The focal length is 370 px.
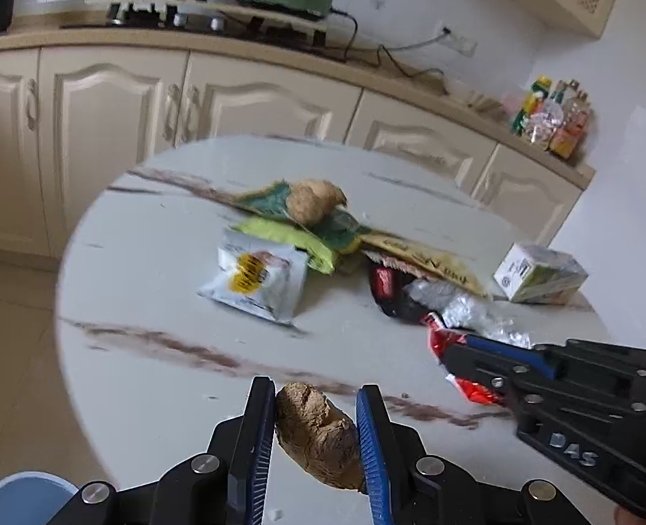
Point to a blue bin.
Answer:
(24, 515)

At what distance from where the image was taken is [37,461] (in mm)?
578

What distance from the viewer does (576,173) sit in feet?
3.299

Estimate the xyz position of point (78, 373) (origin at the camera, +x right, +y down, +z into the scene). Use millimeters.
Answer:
(-151, 65, 189)

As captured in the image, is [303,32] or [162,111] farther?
[303,32]

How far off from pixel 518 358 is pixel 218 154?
408 mm

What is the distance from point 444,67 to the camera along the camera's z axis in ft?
4.259

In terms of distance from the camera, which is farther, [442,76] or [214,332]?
[442,76]

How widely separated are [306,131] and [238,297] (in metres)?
0.720

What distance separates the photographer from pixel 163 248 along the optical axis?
29.5cm

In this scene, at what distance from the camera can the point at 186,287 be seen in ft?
0.880

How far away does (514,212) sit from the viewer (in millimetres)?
1104

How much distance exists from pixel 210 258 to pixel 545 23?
168.2 cm

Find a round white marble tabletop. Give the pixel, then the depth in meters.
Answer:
[145,310], 0.239 meters

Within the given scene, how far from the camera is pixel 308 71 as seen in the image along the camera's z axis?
2.639ft

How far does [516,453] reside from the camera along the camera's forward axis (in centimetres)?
22.9

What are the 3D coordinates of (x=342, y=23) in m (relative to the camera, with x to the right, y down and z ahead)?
(0.075, -0.881, 1.179)

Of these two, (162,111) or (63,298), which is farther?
(162,111)

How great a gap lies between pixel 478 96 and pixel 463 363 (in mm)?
1268
